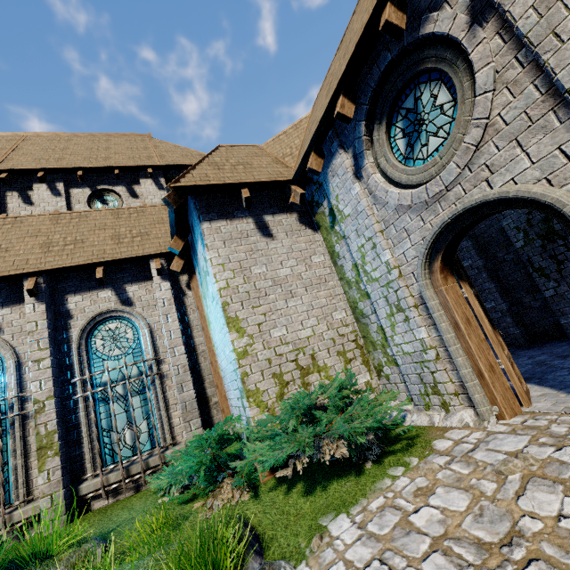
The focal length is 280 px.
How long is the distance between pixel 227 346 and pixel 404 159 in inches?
197

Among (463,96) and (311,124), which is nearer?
(463,96)

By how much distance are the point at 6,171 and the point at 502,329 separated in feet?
60.7

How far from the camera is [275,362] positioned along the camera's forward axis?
5965mm

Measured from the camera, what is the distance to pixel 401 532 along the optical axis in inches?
113

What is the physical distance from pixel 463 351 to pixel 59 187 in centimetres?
1493

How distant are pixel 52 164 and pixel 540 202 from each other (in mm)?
15839

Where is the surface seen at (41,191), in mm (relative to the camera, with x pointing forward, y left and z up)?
(11414, 9755, 3727)

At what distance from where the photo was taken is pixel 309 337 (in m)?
6.39

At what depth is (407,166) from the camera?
4836mm

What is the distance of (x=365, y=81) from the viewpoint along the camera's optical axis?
503 centimetres

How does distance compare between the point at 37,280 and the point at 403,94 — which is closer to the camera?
the point at 403,94

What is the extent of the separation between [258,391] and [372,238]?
12.3 feet

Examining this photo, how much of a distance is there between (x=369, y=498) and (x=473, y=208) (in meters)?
3.98

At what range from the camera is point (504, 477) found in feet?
9.64

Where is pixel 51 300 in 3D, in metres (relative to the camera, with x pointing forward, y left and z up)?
(7.65, 6.28, -0.42)

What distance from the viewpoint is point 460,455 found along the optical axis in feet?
11.8

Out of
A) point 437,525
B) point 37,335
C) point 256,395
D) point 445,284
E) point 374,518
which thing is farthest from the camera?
point 37,335

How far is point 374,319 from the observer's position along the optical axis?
6.22 metres

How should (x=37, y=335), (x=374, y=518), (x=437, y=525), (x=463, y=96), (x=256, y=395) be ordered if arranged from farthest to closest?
(x=37, y=335) → (x=256, y=395) → (x=463, y=96) → (x=374, y=518) → (x=437, y=525)

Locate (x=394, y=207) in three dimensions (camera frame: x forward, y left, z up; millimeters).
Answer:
(5004, -1916, 1353)

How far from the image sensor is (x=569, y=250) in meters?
7.08

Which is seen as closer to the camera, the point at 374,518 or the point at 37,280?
the point at 374,518
